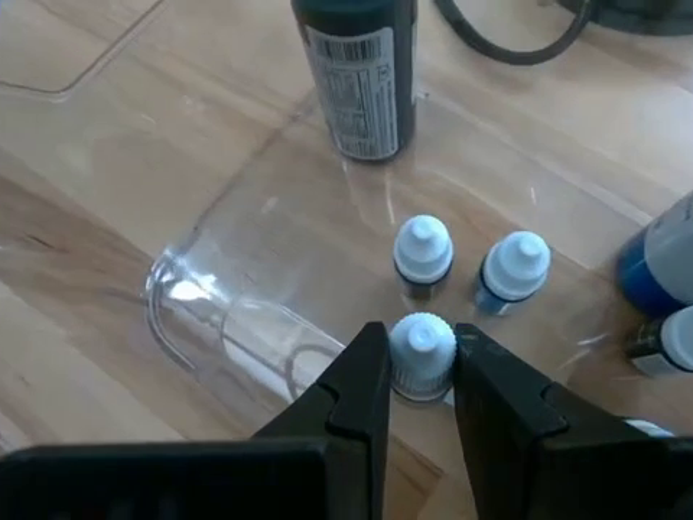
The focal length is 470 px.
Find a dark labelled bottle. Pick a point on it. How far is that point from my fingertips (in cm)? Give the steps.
Where the fingertips would meet: pixel (423, 340), depth ≈ 10.9 cm
Dark labelled bottle: pixel (357, 31), depth ≈ 12.1 cm
Ahead = object depth - fingertip depth = 12.1 - 10.9 = 1.2 cm
Right of the fingertips ≈ -1.6 cm
Down from the fingertips ≈ -7.8 cm
Distance = √(ahead² + right² + down²) = √(1.2² + (-1.6)² + (-7.8)²) = 8.1 cm
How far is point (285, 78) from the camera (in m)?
0.205
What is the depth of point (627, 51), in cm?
19.9
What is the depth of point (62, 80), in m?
0.212
